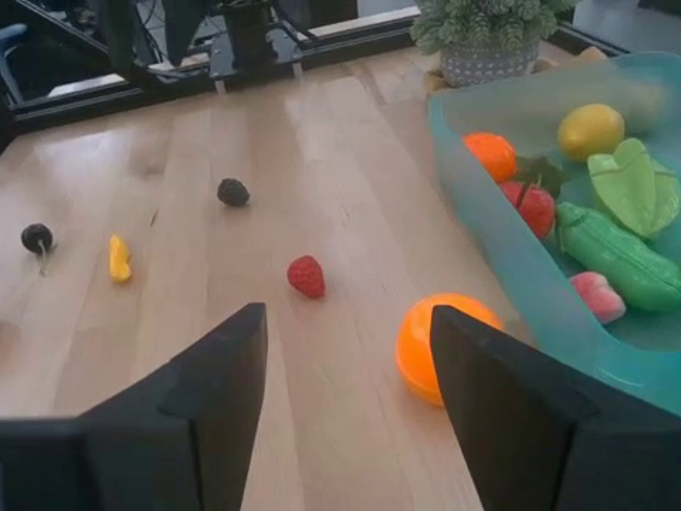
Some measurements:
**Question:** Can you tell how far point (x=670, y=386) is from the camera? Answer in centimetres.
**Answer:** About 19.4 cm.

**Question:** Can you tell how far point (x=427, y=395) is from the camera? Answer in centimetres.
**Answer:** About 23.0 cm.

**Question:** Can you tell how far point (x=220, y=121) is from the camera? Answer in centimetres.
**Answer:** About 54.3 cm.

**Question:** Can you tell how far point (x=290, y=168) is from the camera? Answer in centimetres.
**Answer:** About 43.9 cm.

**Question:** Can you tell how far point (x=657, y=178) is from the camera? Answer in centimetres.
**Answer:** About 29.3 cm.

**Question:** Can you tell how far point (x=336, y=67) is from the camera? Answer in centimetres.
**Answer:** About 62.4 cm.

